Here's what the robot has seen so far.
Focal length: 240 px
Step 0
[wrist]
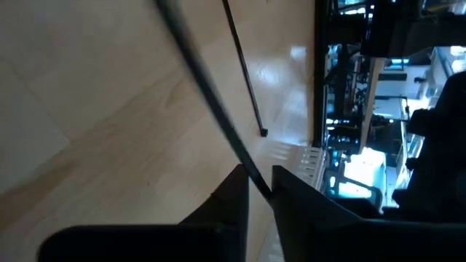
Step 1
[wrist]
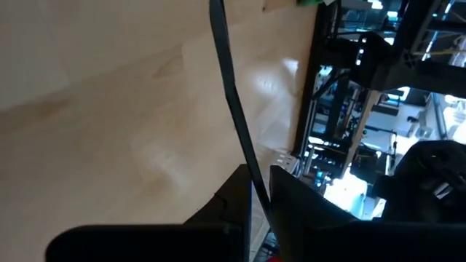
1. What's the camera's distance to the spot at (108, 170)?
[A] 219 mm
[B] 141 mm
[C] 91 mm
B
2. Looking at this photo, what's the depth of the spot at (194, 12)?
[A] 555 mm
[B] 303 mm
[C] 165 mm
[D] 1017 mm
C
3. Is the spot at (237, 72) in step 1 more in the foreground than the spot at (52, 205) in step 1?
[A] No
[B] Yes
A
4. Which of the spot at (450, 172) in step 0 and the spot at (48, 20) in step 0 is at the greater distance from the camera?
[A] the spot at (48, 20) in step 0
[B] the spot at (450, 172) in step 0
B
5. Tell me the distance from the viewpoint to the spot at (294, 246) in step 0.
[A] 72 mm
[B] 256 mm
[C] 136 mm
A
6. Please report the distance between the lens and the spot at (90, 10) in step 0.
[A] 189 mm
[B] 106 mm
B
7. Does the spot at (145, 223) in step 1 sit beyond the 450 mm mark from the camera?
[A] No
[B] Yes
A
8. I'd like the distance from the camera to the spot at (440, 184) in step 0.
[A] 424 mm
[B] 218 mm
B
